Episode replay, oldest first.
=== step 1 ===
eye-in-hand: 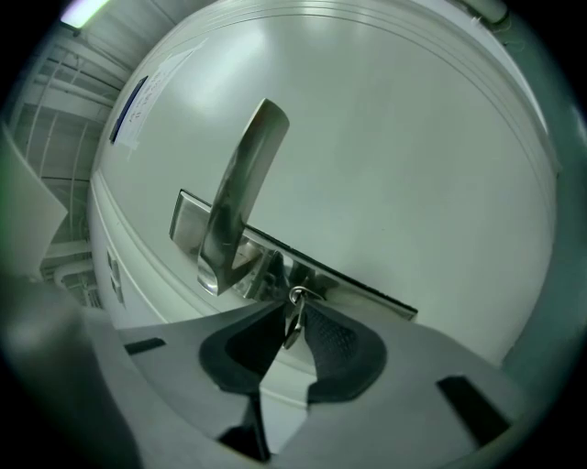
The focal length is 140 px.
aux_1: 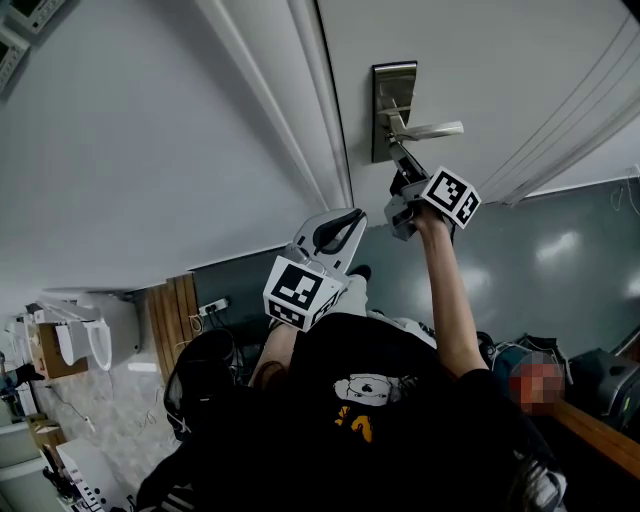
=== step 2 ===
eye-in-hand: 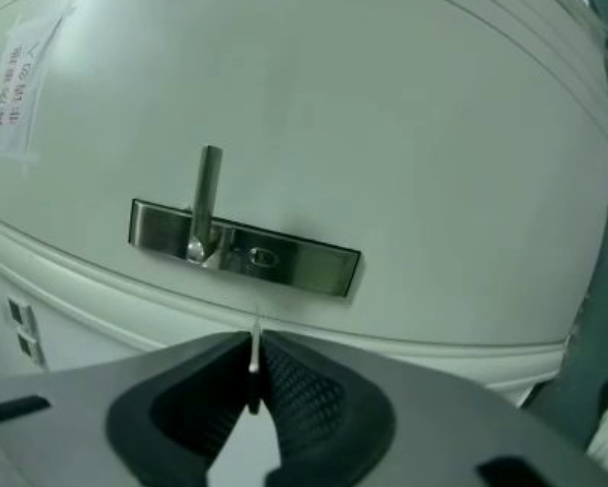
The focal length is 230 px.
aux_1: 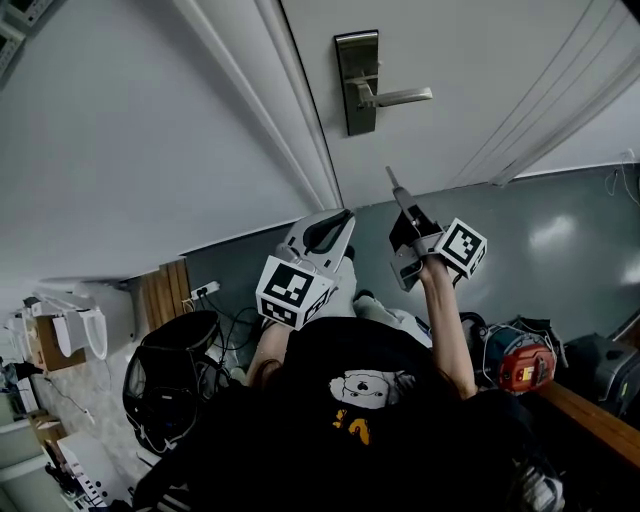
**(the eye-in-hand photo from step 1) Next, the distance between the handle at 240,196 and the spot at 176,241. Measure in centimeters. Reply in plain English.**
They're about 15.3 centimetres apart.

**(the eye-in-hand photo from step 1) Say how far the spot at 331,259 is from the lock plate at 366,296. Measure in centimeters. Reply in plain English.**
I'd say 5.0 centimetres.

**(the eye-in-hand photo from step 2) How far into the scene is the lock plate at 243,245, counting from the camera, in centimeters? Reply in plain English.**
29.0 centimetres from the camera.

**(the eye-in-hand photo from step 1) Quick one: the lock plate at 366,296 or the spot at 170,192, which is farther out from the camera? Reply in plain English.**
The spot at 170,192 is further.

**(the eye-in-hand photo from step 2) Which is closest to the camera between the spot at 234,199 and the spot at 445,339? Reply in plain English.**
The spot at 234,199 is closest.

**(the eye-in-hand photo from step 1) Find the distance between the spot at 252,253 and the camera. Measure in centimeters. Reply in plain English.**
Looks like 12.0 centimetres.

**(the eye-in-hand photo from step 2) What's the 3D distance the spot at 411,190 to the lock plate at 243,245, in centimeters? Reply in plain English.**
Roughly 24.0 centimetres.

